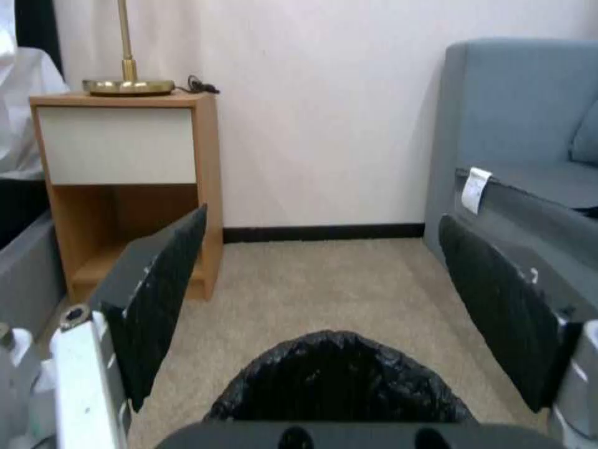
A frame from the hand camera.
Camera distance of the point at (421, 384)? 32.7 centimetres
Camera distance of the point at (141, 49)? 102.3 centimetres
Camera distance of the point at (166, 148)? 78.7 centimetres
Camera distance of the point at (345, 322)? 85.0 centimetres
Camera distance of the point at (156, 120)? 76.4 centimetres
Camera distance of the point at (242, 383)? 31.4 centimetres
